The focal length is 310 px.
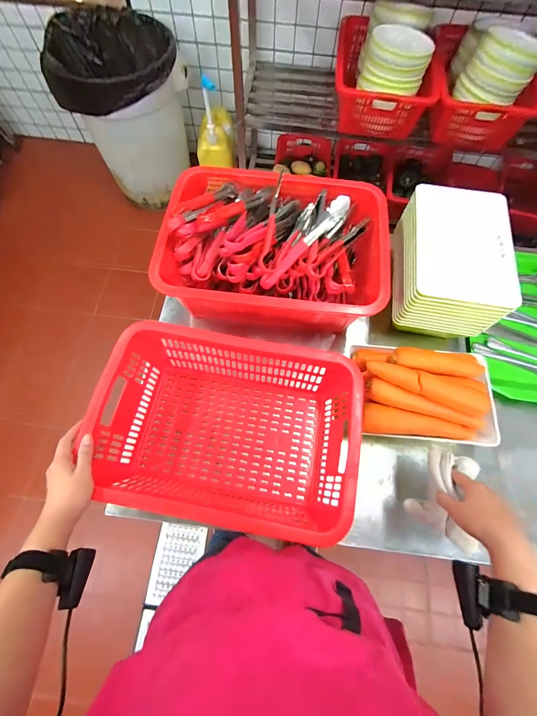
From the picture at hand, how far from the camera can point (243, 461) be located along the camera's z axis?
0.65m

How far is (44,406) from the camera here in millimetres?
1691

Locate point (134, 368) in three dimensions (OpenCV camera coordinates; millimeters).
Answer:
(-267, 20, 614)

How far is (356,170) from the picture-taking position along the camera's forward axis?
176.2 cm

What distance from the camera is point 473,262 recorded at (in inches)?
26.35

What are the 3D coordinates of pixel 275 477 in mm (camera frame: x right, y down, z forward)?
(14, 247, 636)

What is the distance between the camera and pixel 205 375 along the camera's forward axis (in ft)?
2.32

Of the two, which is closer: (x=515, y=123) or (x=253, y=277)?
(x=253, y=277)

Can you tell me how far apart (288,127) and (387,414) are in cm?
183.7

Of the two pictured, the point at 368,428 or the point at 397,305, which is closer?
the point at 368,428

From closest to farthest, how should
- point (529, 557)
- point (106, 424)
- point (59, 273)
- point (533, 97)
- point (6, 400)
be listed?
point (529, 557) → point (106, 424) → point (533, 97) → point (6, 400) → point (59, 273)

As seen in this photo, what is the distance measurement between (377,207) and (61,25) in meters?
1.67

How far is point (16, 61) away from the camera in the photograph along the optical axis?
167.4 centimetres

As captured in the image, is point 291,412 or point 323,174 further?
point 323,174

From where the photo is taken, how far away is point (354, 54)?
1.42 meters

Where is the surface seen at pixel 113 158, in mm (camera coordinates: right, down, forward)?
(-771, -994, 1540)

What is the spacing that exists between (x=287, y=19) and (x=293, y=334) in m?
1.58

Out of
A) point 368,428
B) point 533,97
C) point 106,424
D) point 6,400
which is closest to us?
point 106,424

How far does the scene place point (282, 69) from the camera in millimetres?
1536

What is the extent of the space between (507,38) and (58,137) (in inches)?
92.09

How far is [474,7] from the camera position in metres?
1.23

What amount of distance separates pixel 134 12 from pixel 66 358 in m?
1.69

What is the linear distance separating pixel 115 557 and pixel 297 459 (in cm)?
100.7
